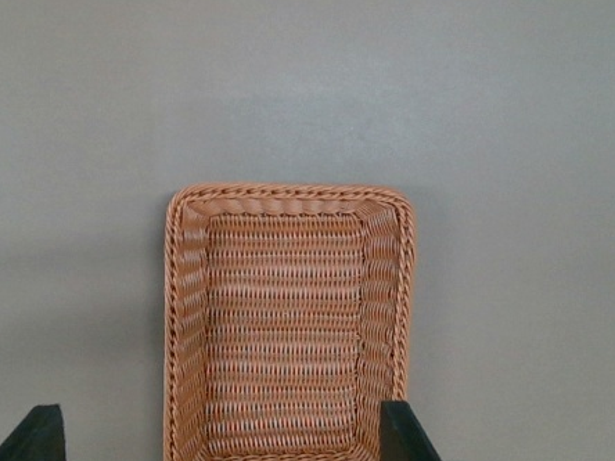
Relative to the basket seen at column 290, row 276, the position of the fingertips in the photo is lower.
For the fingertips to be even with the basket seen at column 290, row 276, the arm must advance 40.8 cm.
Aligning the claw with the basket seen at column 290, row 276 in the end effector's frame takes 4.9 cm to the right and 5.1 cm down.
